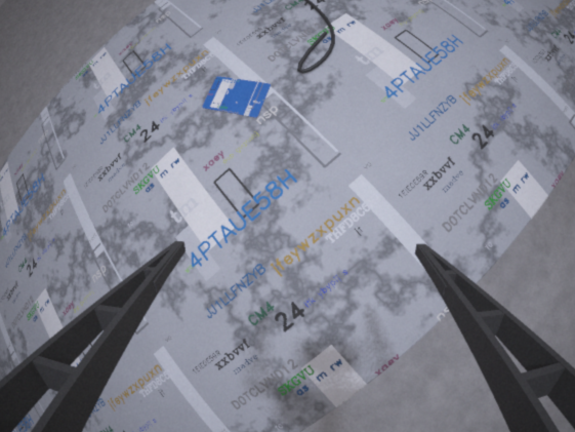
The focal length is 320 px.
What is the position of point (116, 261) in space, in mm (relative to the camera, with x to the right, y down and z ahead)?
(-236, 62, 399)

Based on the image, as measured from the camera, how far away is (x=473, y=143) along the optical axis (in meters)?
0.345

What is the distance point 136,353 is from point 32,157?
431mm

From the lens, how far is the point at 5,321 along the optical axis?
427 millimetres

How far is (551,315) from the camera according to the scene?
2.730 feet

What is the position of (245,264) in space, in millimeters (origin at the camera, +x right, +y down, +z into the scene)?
(-48, 55, 366)

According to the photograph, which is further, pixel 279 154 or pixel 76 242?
pixel 76 242

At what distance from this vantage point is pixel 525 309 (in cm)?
86.1

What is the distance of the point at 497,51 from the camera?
361mm

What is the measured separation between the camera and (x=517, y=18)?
366 mm

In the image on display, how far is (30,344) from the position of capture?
40.6 centimetres

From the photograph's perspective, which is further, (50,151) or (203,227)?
(50,151)

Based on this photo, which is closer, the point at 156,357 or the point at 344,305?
the point at 344,305

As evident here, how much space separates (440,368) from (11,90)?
117.20 inches

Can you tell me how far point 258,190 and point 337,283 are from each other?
5.58 inches

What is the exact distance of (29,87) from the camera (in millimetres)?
1567

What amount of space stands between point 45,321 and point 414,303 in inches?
21.56

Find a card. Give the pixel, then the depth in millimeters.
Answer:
(237, 96), 412 millimeters
